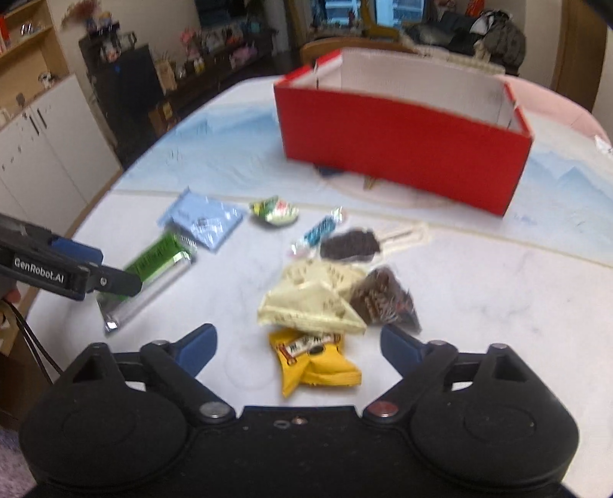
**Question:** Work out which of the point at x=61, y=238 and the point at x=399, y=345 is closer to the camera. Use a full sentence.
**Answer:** Weighing the point at x=61, y=238 against the point at x=399, y=345 for camera distance, the nearer is the point at x=399, y=345.

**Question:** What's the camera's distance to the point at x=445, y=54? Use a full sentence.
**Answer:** The distance between the lens and the point at x=445, y=54 is 1.320 metres.

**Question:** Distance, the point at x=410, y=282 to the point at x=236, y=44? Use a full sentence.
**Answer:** A string stretched from the point at x=410, y=282 to the point at x=236, y=44 would measure 3.910 metres.

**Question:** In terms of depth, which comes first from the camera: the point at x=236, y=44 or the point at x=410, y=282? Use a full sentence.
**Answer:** Of the point at x=236, y=44 and the point at x=410, y=282, the camera is closer to the point at x=410, y=282.

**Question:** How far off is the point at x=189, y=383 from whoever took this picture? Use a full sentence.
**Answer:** The range from the camera to the point at x=189, y=383 is 0.065 metres.

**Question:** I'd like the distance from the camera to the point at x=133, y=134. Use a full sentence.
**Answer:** Relative to the camera, the point at x=133, y=134 sits at a depth of 1.892 metres.

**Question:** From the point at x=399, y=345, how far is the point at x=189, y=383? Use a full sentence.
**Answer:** The real-world distance between the point at x=399, y=345 and the point at x=189, y=383 is approximately 0.080 metres.

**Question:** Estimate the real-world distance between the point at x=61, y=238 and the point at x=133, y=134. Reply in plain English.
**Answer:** Straight-line distance, the point at x=61, y=238 to the point at x=133, y=134: 2.293 metres.

